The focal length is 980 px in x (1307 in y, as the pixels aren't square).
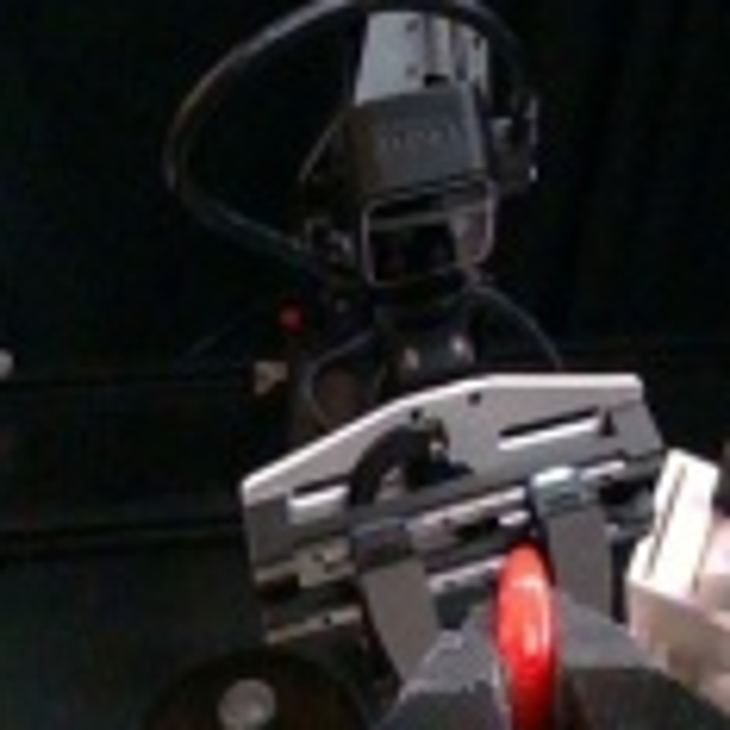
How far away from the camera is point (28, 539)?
66.9cm

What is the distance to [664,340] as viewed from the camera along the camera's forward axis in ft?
2.834

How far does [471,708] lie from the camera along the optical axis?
103 millimetres

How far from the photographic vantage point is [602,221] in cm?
84.1
